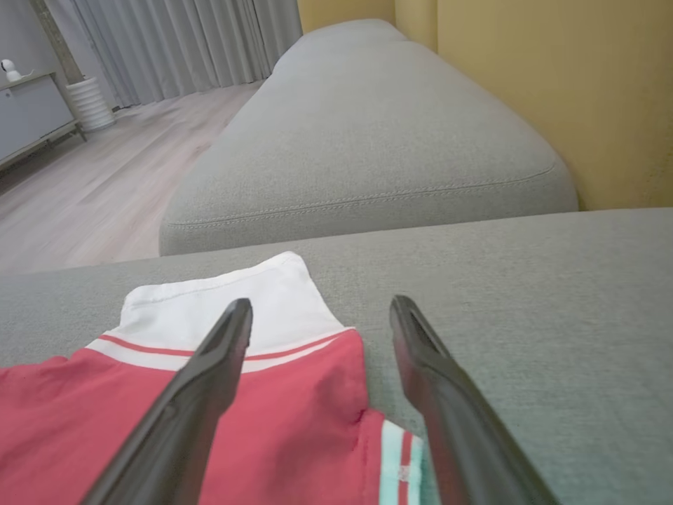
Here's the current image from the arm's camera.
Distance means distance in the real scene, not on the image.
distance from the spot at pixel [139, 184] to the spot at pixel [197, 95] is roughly 198 cm
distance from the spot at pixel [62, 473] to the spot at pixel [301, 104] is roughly 67 cm
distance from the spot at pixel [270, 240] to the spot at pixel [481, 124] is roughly 33 cm
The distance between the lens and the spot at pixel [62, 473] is 14 cm.
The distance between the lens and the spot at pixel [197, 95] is 315 cm.
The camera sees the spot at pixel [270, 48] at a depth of 303 cm.
